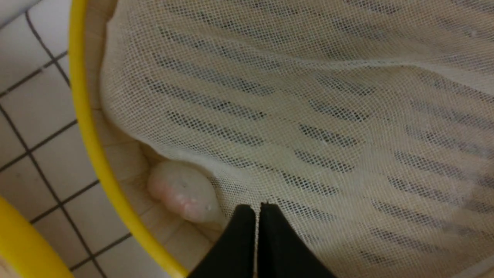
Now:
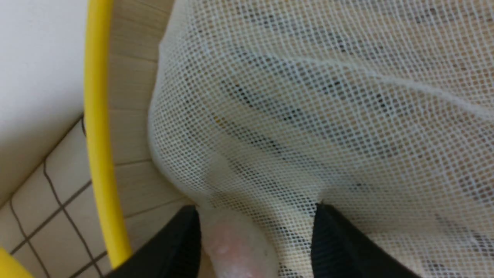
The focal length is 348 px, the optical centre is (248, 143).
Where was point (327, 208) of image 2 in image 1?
on the gripper
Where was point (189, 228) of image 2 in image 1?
on the gripper
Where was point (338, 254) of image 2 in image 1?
on the gripper
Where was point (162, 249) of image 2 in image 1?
on the gripper
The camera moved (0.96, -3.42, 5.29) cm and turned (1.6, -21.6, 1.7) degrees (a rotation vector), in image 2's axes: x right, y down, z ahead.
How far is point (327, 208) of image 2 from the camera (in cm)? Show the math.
Match in image 1: it moves with the camera, so can't triangulate
Depth by eye ≈ 11.0 cm
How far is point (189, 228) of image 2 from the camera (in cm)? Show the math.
Match in image 1: it moves with the camera, so can't triangulate
Depth by eye ≈ 9.9 cm
